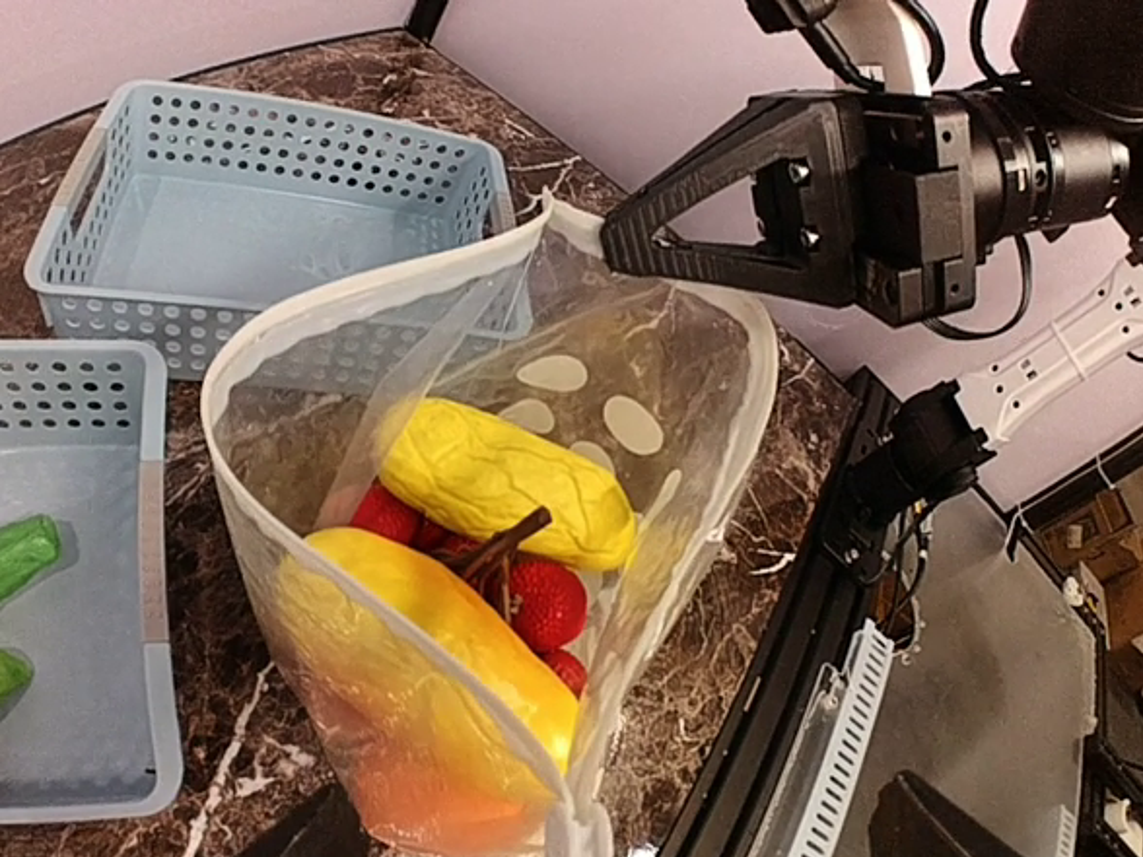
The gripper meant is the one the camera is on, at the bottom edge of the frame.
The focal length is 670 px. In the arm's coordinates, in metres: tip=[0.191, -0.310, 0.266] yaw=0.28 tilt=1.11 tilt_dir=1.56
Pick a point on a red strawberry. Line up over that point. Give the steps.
Red strawberry: at (547, 593)
Where the gripper would land: (361, 846)
Offset right in the image ~ 0.042 m
Offset up in the image ~ 0.100 m
Image right, in the arm's axes = (cos(yaw), sin(yaw)) = (cos(0.28), sin(0.28)) = (0.961, 0.276)
Image up, in the arm's axes = (-sin(yaw), cos(yaw)) = (-0.276, 0.961)
Move = offset right * image right + offset up * image up = 0.042 * (0.961, 0.276) + 0.100 * (-0.276, 0.961) = (0.013, 0.108) m
Target = tip + move = (0.191, -0.310) + (0.013, 0.108) = (0.204, -0.202) m
Length of the move = sqrt(0.013**2 + 0.108**2) = 0.109 m
Lined up to begin with (within 0.02 m)? 0.109 >= 0.02, so no
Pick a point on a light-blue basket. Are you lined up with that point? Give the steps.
Light-blue basket: at (88, 737)
Where the gripper would land: (361, 846)
Offset right in the image ~ -0.142 m
Offset up in the image ~ 0.023 m
Image right, in the arm's axes = (cos(yaw), sin(yaw)) = (cos(0.28), sin(0.28)) = (0.961, 0.276)
Image up, in the arm's axes = (-sin(yaw), cos(yaw)) = (-0.276, 0.961)
Move = offset right * image right + offset up * image up = -0.142 * (0.961, 0.276) + 0.023 * (-0.276, 0.961) = (-0.143, -0.017) m
Target = tip + move = (0.191, -0.310) + (-0.143, -0.017) = (0.048, -0.327) m
Length of the move = sqrt((-0.143)**2 + (-0.017)**2) = 0.144 m
Lined up (within 0.02 m)? 0.144 >= 0.02, so no
